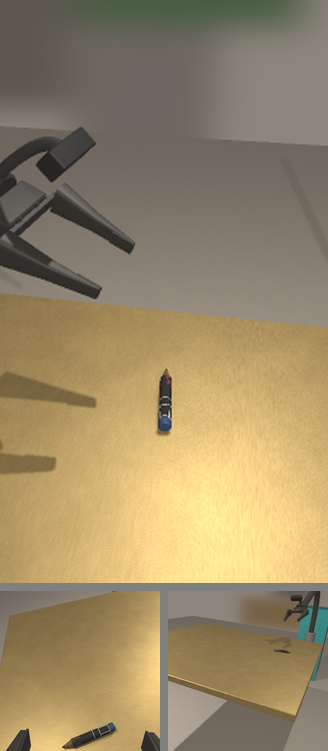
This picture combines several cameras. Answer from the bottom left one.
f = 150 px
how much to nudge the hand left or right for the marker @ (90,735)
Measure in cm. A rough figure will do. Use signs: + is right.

2

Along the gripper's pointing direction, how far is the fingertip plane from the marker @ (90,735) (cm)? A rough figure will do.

12

